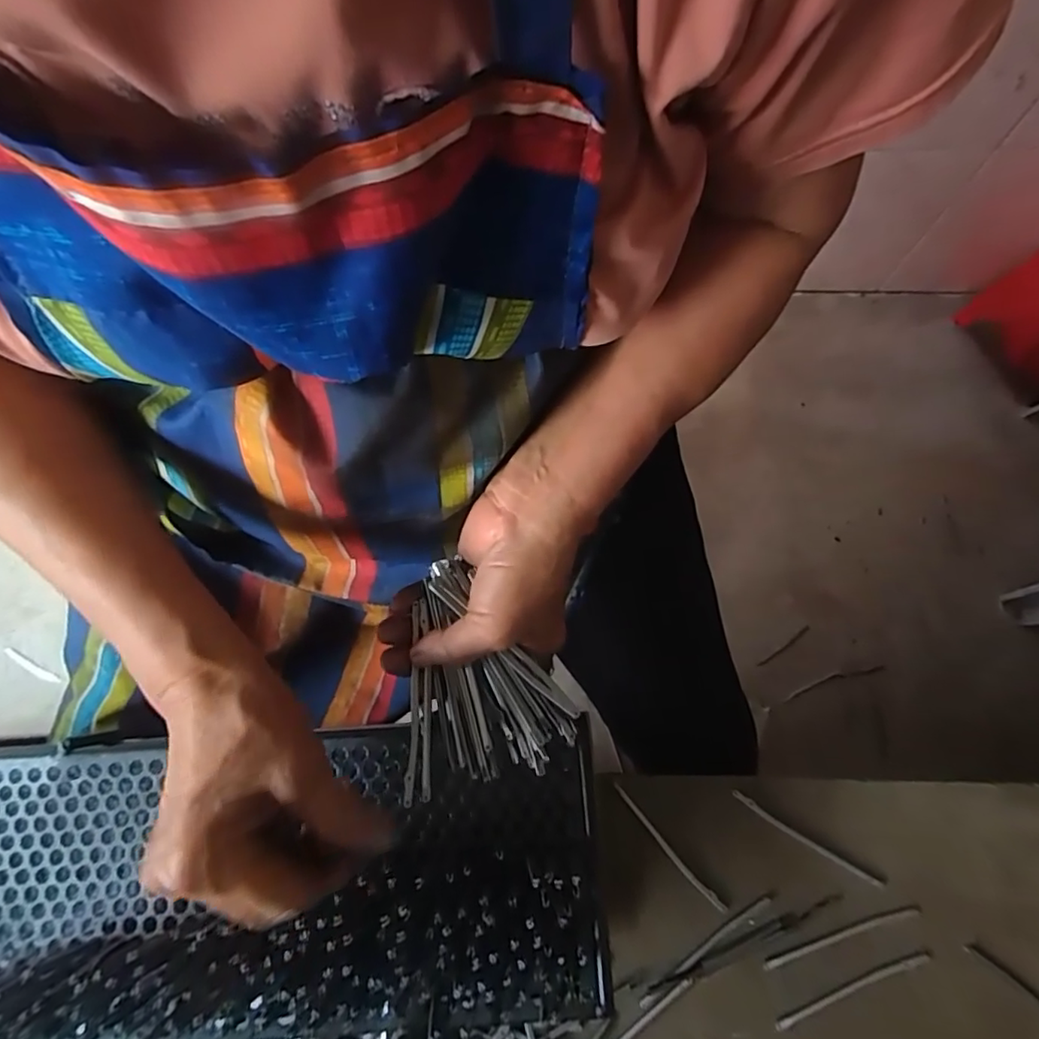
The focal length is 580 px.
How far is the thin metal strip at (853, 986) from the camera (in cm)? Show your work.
Opposite edges: (776, 1025), (929, 952)
Physical span ≈ 10.9 cm
Span in pixels = √((929 - 776)² + (1025 - 952)²) = 170 px
Distance from the camera = focal length · physical span / span in pixels = 580 · 10.9 / 170 = 37.2 cm
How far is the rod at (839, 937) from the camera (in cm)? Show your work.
Opposite edges: (763, 965), (919, 907)
Physical span ≈ 10.8 cm
Span in pixels = √((919 - 763)² + (965 - 907)²) = 166 px
Distance from the camera = focal length · physical span / span in pixels = 580 · 10.8 / 166 = 37.7 cm
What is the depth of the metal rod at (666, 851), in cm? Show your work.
Opposite edges: (612, 784), (725, 913)
Physical span ≈ 11.7 cm
Span in pixels = √((725 - 612)² + (913 - 784)²) = 171 px
Distance from the camera = focal length · physical span / span in pixels = 580 · 11.7 / 171 = 39.7 cm
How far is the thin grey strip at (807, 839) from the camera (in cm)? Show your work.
Opposite edges: (733, 794), (884, 886)
Physical span ≈ 12.0 cm
Span in pixels = √((884 - 733)² + (886 - 794)²) = 177 px
Distance from the camera = focal length · physical span / span in pixels = 580 · 12.0 / 177 = 39.3 cm
